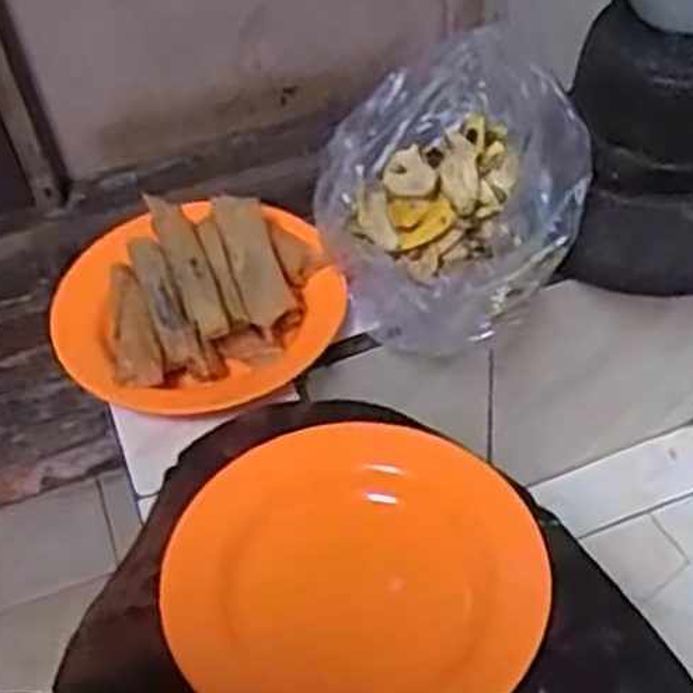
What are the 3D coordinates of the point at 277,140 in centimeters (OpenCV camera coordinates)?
(-9.4, -27.9, 142.0)

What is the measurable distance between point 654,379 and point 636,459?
9.4 cm

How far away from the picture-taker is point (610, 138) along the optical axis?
0.781m

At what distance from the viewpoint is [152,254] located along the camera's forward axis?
757 millimetres

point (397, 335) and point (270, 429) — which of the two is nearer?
point (270, 429)

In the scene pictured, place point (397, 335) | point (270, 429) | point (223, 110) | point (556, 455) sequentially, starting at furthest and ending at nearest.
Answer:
point (223, 110) > point (556, 455) > point (397, 335) > point (270, 429)

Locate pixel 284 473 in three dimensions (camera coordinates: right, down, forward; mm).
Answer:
(-38, 78, 630)

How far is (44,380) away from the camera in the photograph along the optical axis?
1482 millimetres

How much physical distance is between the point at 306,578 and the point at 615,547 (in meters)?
0.439

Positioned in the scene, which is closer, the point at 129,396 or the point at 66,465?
the point at 129,396

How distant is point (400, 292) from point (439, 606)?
9.17 inches

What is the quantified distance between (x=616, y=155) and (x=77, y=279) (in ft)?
1.357

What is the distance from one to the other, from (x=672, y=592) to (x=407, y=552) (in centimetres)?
40.8

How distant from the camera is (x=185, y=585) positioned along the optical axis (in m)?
0.594

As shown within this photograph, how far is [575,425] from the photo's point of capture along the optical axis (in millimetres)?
962

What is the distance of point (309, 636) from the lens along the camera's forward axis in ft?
1.861

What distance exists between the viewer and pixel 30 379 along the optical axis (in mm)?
1477

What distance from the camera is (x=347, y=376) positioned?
0.791 m

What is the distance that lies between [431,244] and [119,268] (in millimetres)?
233

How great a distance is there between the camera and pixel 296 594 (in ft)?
1.934

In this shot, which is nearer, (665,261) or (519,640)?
(519,640)

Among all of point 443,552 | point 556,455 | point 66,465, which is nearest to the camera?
point 443,552

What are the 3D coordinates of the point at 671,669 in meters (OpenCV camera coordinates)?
(0.176, 0.175, 0.540)
